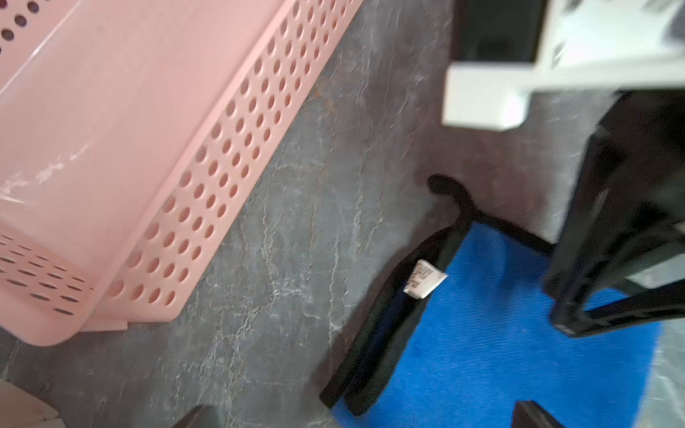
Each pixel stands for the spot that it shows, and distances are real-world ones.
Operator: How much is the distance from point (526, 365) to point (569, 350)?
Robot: 2.7 centimetres
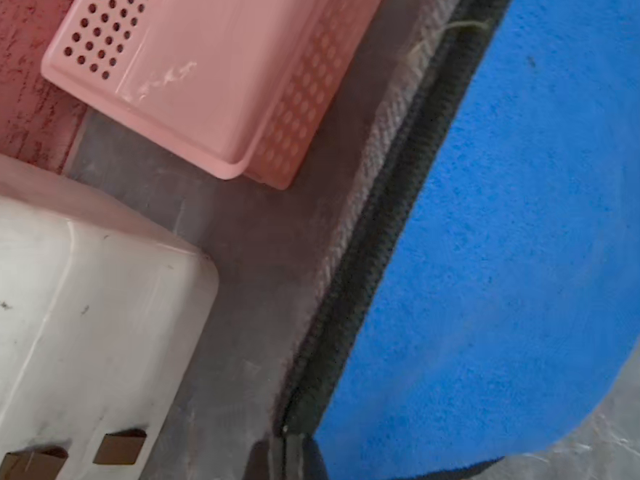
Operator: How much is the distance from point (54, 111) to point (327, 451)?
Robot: 51.5 centimetres
